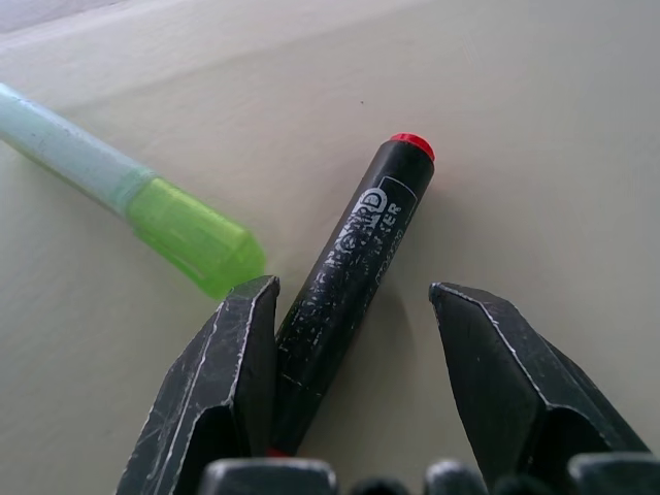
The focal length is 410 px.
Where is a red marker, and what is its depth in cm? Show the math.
Location: (351, 278)
Edge pixels: (273, 419), (413, 139)
Apparent size = √((413 − 273)² + (419 − 139)²) = 313 px
Physical size ≈ 8.3 cm
Depth = focal length × physical size ÷ apparent size = 410 × 8.3 ÷ 313 = 10.9 cm
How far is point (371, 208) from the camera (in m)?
0.111
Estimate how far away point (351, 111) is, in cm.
14.0
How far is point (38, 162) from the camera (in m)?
0.119
